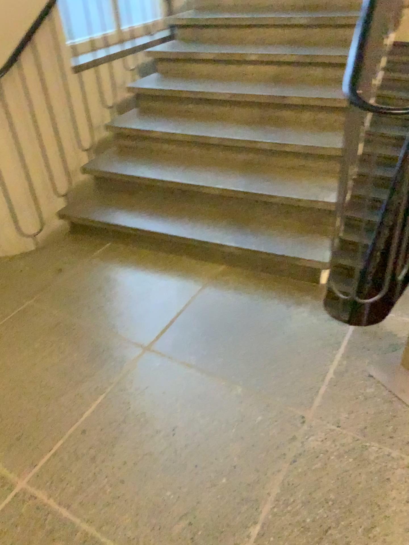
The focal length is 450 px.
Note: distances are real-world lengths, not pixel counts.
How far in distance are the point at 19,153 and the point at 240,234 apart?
1424mm

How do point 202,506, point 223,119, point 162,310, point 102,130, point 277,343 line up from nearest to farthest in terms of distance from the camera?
1. point 202,506
2. point 277,343
3. point 162,310
4. point 223,119
5. point 102,130

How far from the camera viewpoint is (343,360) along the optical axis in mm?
1795

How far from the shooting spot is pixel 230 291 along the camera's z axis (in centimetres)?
220

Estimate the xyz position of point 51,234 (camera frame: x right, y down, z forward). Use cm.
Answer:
(-95, -20, 281)

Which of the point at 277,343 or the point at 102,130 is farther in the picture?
the point at 102,130

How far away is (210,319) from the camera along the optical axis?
204cm

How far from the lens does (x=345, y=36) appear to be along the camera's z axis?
9.14 feet

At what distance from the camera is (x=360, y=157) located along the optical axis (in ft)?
5.83

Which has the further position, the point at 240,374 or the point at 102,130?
the point at 102,130

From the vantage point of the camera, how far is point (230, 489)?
139 centimetres

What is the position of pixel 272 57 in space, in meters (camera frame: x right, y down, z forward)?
(0.46, -1.39, 2.98)

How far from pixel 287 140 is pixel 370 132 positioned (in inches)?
33.2

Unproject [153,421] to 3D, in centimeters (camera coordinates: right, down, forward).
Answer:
(-18, 56, 161)

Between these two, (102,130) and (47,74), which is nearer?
(47,74)

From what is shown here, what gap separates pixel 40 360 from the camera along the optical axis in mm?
1897

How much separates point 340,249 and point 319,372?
0.61 meters

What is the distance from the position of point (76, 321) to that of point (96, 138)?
1666mm

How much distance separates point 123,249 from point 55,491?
4.60 feet

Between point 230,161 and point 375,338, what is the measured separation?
1.35 metres

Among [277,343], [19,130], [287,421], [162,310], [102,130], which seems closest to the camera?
[287,421]

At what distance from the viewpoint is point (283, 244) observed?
7.41 feet

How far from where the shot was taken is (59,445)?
1.56 meters
